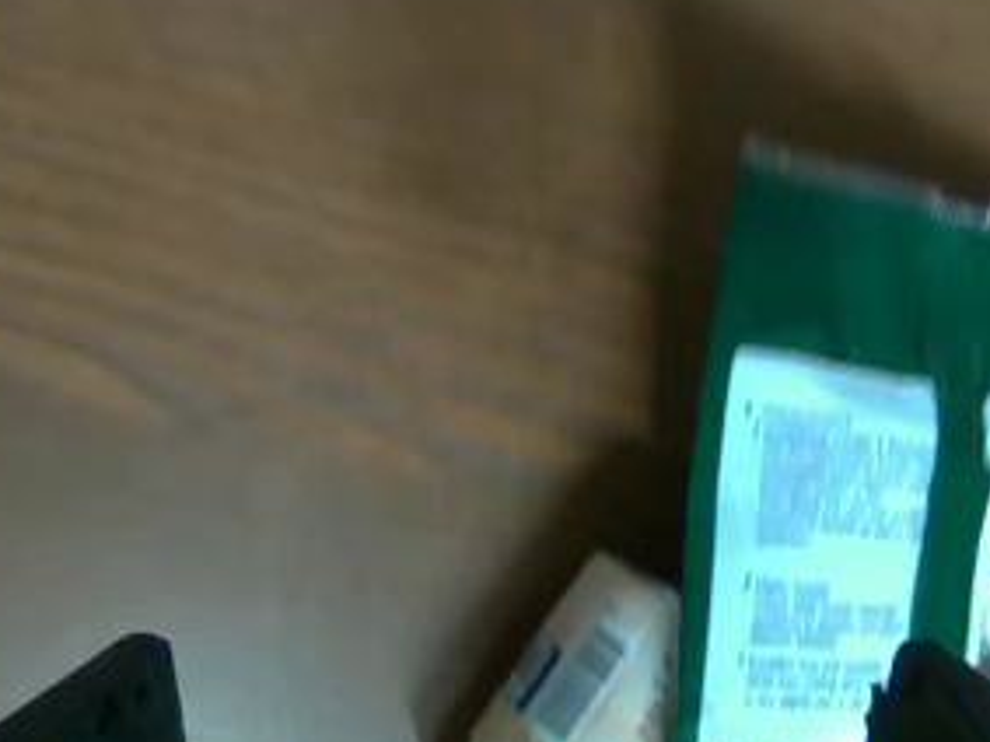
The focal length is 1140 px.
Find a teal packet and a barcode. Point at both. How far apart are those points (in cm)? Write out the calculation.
Teal packet: at (935, 334), depth ≈ 25.6 cm
Barcode: at (568, 687), depth ≈ 25.5 cm
Gap in the image plane ≈ 11.5 cm
Depth gap = 25.6 - 25.5 = 0.1 cm
Straight-line distance = √(gap in the image plane² + depth gap²) = √(11.5² + 0.1²) = 11.5 cm
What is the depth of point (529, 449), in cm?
31.2
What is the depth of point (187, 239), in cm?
30.5
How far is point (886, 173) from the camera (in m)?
0.33
